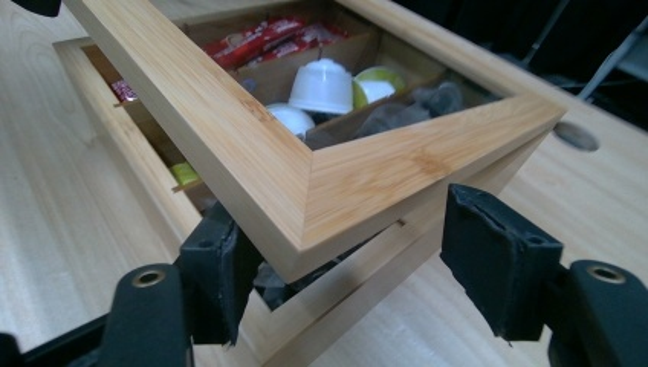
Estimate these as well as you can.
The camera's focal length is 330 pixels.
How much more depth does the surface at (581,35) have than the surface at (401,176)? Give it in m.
1.605 m
